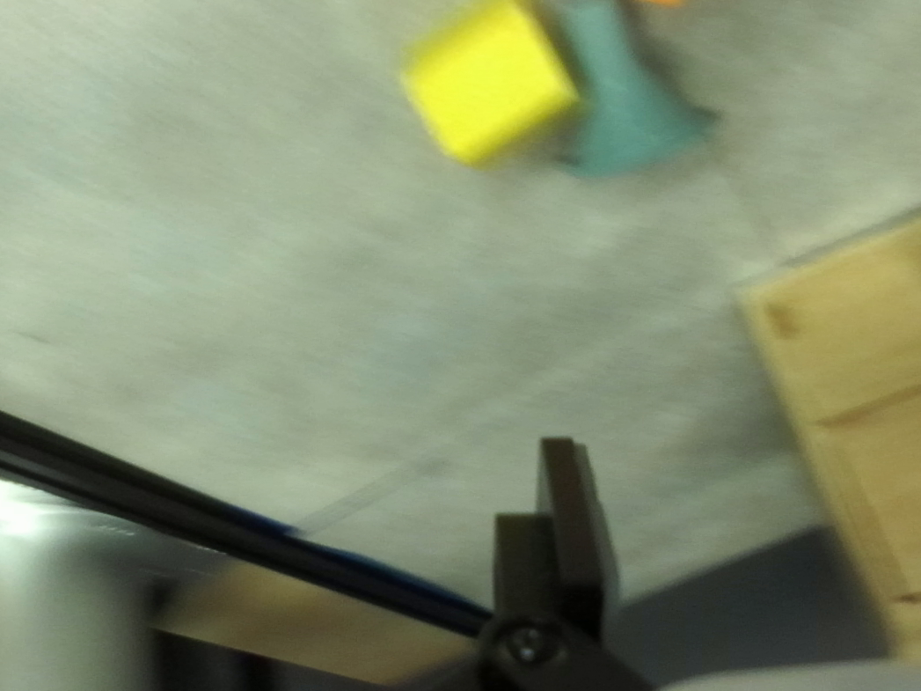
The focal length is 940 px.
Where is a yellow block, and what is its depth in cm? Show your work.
Pixel: (489, 84)
Endpoints: (421, 114), (549, 38)
Apparent size = √((549 − 421)² + (114 − 38)²) = 149 px
Physical size ≈ 4.2 cm
Distance from the camera = focal length × physical size ÷ apparent size = 940 × 4.2 ÷ 149 = 26.5 cm
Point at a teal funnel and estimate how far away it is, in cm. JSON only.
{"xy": [642, 126], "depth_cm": 28.8}
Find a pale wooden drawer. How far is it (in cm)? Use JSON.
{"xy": [865, 318], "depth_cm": 38.7}
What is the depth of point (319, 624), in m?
0.670
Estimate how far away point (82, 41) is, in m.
0.271
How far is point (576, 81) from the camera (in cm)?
28.9
